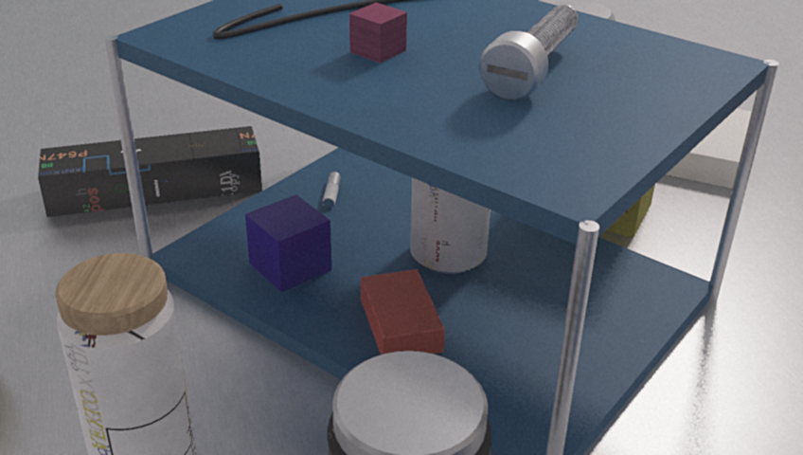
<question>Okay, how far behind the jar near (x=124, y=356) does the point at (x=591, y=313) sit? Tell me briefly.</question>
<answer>Looks like 19.5 cm.</answer>
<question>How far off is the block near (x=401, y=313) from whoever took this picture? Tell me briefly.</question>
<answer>It's 65.1 cm away.</answer>
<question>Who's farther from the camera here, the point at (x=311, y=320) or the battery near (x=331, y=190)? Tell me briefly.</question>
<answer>I think the battery near (x=331, y=190).</answer>
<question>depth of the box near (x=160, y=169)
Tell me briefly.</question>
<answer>80.9 cm.</answer>
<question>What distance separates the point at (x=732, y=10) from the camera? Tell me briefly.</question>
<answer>It's 124.2 cm away.</answer>
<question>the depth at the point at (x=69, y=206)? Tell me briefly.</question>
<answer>The point at (x=69, y=206) sits about 80.6 cm away.</answer>
